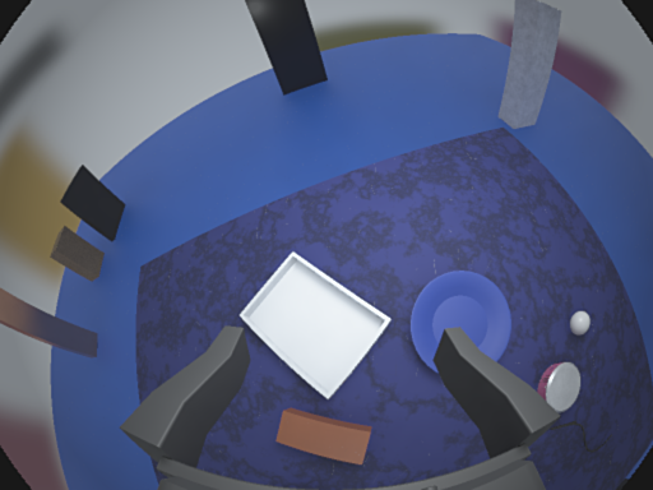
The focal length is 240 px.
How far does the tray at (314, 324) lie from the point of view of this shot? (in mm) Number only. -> 381
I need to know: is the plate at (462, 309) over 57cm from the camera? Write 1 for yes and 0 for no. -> 0
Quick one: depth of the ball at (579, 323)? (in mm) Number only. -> 222
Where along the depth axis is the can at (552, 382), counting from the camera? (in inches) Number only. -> 7.9
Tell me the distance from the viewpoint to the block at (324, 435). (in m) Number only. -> 0.263
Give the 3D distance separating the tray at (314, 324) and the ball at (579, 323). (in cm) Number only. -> 47.7
